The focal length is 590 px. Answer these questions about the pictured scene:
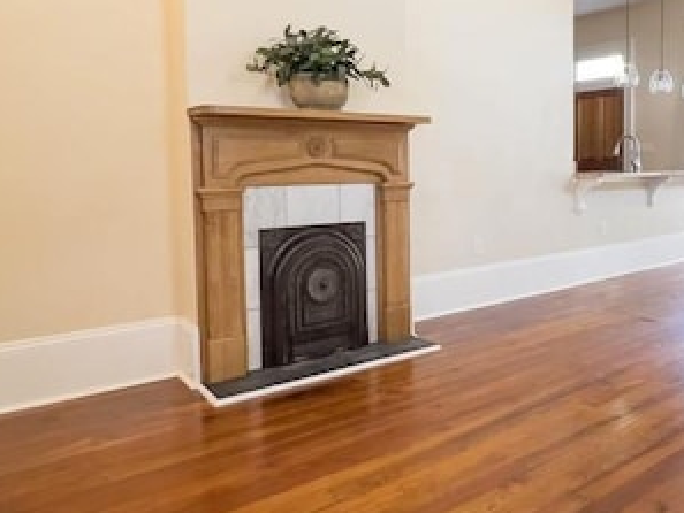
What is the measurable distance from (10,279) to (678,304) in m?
4.04

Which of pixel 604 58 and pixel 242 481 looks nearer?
pixel 242 481

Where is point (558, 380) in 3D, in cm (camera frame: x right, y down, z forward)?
(107, 59, 279)

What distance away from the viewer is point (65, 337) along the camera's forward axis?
303cm

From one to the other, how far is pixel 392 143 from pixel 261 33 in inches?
36.8

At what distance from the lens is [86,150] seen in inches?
117

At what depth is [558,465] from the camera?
6.70 ft

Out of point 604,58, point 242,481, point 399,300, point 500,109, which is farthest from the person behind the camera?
point 604,58

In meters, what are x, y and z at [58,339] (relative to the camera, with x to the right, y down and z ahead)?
(-1.24, 0.35, 3.02)

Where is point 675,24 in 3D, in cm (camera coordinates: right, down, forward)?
(445, -309, 693)

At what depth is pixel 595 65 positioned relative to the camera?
312 inches

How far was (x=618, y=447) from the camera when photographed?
212cm

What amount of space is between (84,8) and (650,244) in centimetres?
505

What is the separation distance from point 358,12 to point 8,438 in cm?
260

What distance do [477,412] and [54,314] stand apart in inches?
77.6

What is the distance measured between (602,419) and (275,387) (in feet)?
4.87

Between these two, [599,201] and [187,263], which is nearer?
[187,263]

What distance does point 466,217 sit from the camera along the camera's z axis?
4163 millimetres

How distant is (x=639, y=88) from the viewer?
24.2 feet

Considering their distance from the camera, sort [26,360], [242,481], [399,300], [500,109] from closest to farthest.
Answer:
[242,481] < [26,360] < [399,300] < [500,109]

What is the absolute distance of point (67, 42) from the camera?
9.43 ft

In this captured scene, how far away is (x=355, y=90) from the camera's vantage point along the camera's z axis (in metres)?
3.38

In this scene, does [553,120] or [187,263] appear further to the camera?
[553,120]
